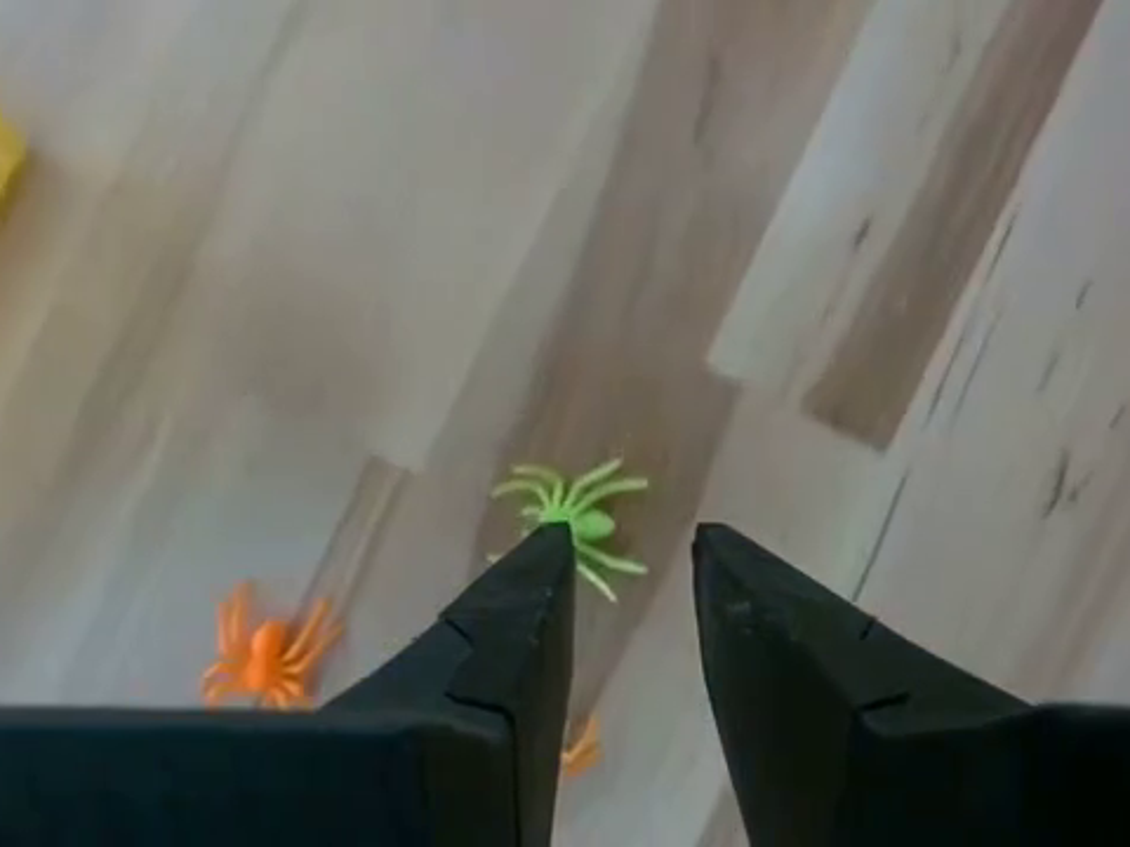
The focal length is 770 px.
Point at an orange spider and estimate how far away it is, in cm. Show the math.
Location: (262, 667)
Edge pixels: (218, 642), (317, 663)
Size in the image = √((317 - 218)² + (663 - 642)²) = 101 px
True size ≈ 2.2 cm
Distance = focal length × true size / size in the image = 770 × 2.2 / 101 = 16.8 cm
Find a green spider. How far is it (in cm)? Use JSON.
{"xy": [570, 502], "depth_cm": 16.3}
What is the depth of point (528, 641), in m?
0.069
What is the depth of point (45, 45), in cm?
16.2
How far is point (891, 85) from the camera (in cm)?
16.2
